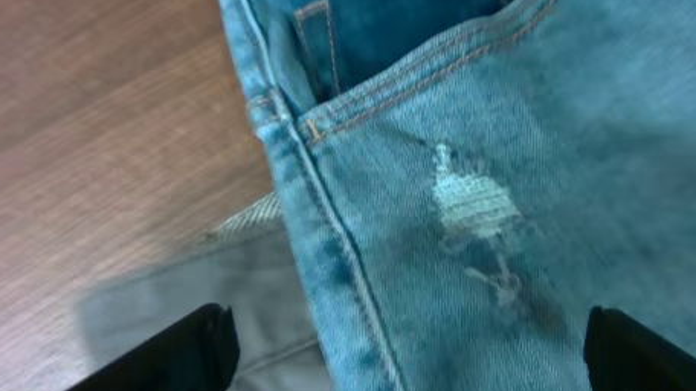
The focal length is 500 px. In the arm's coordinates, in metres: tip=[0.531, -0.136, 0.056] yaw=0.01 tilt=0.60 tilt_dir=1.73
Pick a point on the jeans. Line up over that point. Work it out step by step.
Jeans: at (570, 64)
Going straight down, the gripper lands at: (421, 308)
Gap right in the picture ≈ 0.039 m
Gap up in the picture ≈ 0.062 m
Picture right, in the arm's axes = (cos(yaw), sin(yaw)) = (cos(0.01), sin(0.01)) = (1.000, 0.010)
Picture up, in the arm's axes = (-sin(yaw), cos(yaw)) = (-0.010, 1.000)
Move = gap right * picture right + gap up * picture up = 0.039 * (1.000, 0.010) + 0.062 * (-0.010, 1.000) = (0.038, 0.062) m
Target = tip + move = (0.531, -0.136) + (0.038, 0.062) = (0.569, -0.074) m
Distance to move = sqrt(0.038^2 + 0.062^2) = 0.073 m
Already lined up (within 0.02 m)? 0.073 >= 0.02, so no
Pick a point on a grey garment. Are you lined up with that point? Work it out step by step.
Grey garment: at (237, 274)
Going straight down, the gripper lands at: (421, 308)
Gap right in the picture ≈ -0.054 m
Gap up in the picture ≈ 0.007 m
Picture right, in the arm's axes = (cos(yaw), sin(yaw)) = (cos(0.01), sin(0.01)) = (1.000, 0.010)
Picture up, in the arm's axes = (-sin(yaw), cos(yaw)) = (-0.010, 1.000)
Move = gap right * picture right + gap up * picture up = -0.054 * (1.000, 0.010) + 0.007 * (-0.010, 1.000) = (-0.054, 0.006) m
Target = tip + move = (0.531, -0.136) + (-0.054, 0.006) = (0.477, -0.130) m
Distance to move = sqrt((-0.054)^2 + 0.006^2) = 0.054 m
Lined up (within 0.02 m)? 0.054 >= 0.02, so no
